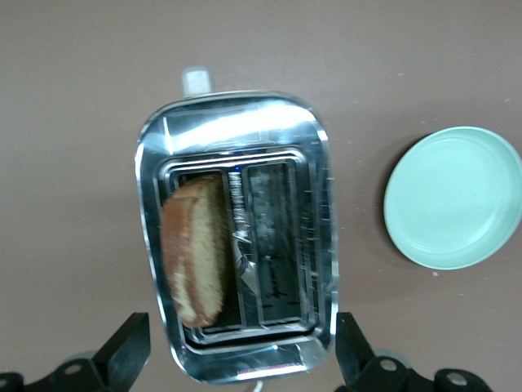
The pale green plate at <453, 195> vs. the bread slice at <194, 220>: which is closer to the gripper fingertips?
bread slice

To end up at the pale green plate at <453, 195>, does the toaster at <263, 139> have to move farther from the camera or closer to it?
farther

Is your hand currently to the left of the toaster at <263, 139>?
yes

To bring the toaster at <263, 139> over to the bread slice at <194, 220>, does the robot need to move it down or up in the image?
down

